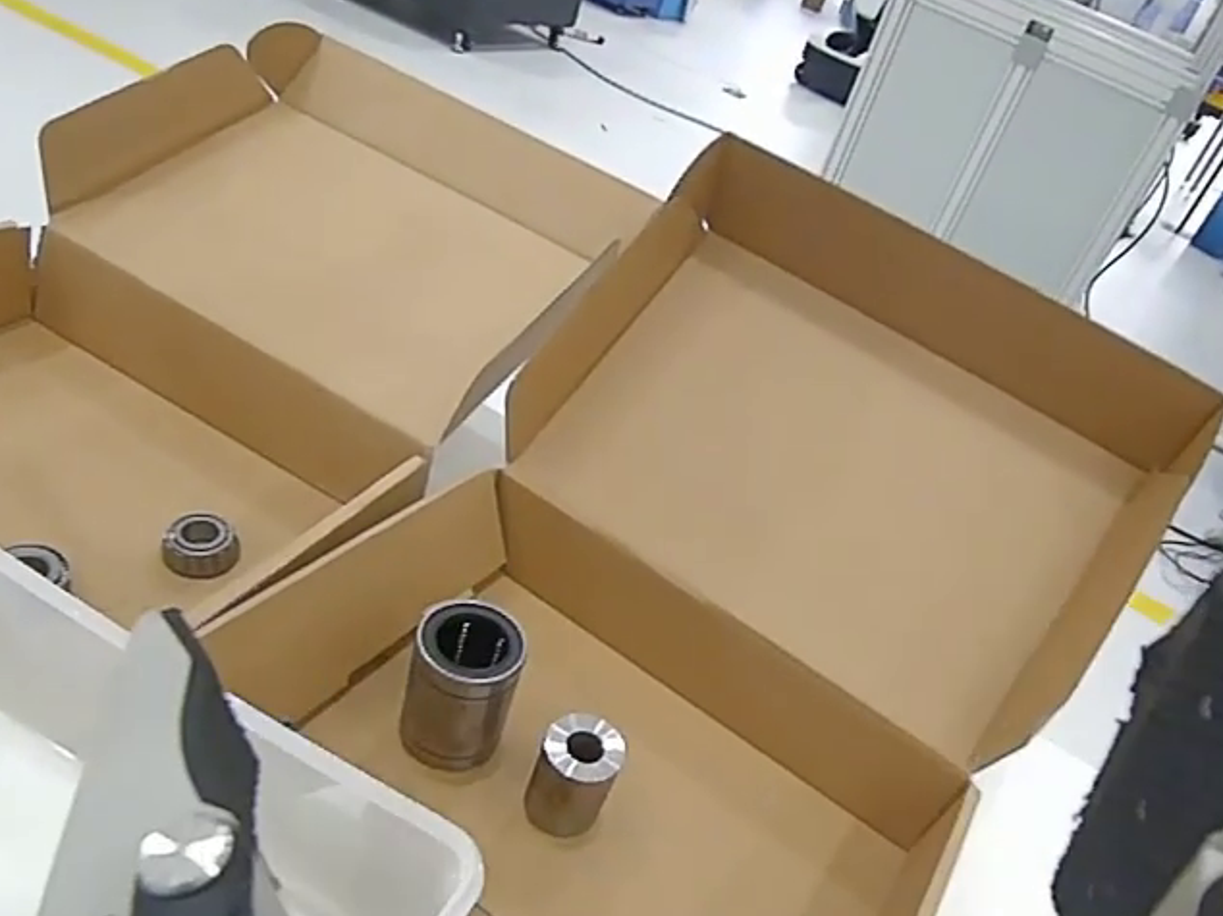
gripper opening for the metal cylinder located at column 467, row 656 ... 1.8 in
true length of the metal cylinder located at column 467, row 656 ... 3.2 in
